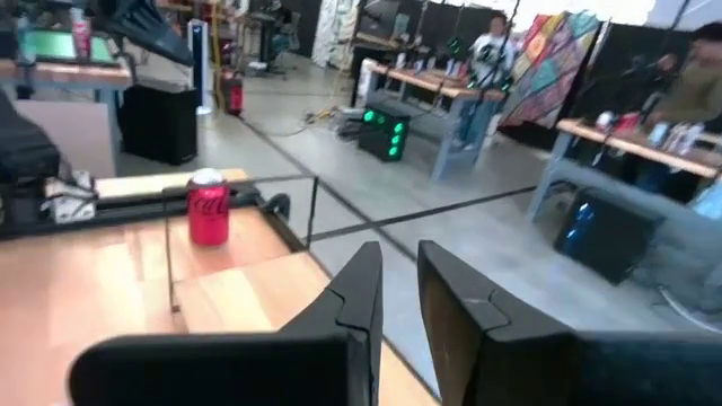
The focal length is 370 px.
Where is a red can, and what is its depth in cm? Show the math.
Position in the image: (209, 192)
Edges: (208, 168), (208, 245)
Apparent span = 245 − 168 = 77 px
Physical span ≈ 12.9 cm
Depth = focal length × physical span ÷ apparent span = 370 × 12.9 ÷ 77 = 62.0 cm
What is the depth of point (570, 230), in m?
2.758
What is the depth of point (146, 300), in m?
0.498
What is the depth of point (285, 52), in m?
6.021
